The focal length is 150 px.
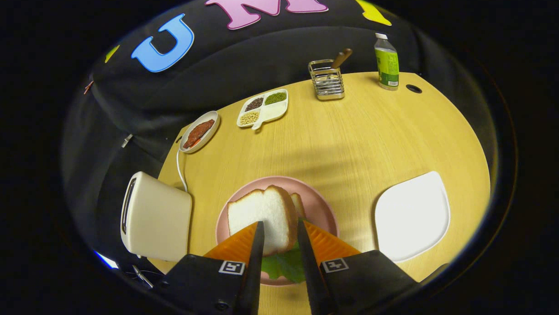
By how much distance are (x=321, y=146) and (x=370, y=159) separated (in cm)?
10.0

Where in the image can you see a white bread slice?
[263,217]

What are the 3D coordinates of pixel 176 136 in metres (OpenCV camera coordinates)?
(-0.657, -0.167, 0.793)

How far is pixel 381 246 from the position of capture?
0.14 metres

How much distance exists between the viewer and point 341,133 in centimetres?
28.7

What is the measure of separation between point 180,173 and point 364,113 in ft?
1.86

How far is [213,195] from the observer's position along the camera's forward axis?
0.32 m

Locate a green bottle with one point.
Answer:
(386,62)

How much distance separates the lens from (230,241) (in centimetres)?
10.0

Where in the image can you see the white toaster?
[156,217]

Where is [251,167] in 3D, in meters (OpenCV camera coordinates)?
(-0.062, 0.025, 0.324)

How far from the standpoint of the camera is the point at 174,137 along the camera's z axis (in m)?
0.80

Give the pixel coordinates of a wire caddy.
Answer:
(327, 80)

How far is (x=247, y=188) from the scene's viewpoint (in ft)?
0.84

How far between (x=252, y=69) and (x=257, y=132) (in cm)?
32.9

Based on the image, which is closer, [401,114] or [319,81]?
[401,114]

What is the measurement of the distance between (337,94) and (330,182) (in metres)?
0.26

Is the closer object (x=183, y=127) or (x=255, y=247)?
(x=255, y=247)

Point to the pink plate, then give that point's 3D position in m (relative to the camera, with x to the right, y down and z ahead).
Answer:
[320, 208], at (0.059, 0.083, 0.198)

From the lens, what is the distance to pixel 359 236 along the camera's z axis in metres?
0.16

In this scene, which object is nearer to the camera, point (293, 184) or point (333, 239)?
point (333, 239)

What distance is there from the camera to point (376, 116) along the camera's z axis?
0.28 meters

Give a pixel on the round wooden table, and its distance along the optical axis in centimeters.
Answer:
[349, 140], 26.9 centimeters
